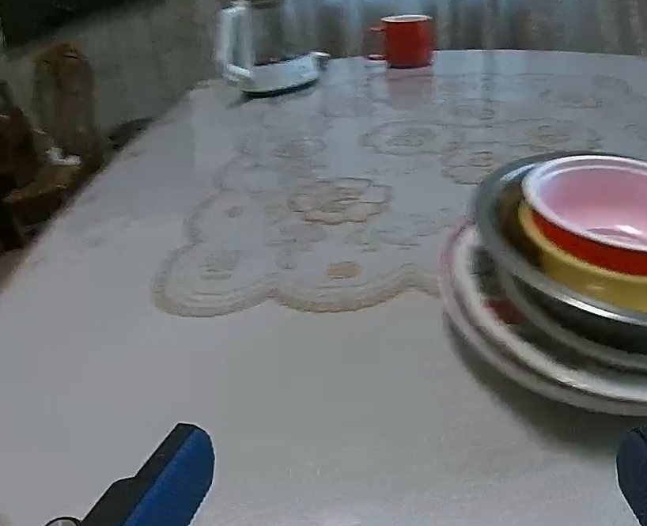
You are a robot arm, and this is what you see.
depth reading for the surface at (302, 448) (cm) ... 22.1
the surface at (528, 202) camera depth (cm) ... 23.2
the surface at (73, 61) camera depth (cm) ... 196.3
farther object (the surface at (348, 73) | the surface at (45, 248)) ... surface at (348, 73)
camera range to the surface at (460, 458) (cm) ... 20.1
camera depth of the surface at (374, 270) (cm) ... 32.7
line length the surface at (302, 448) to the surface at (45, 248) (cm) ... 38.2
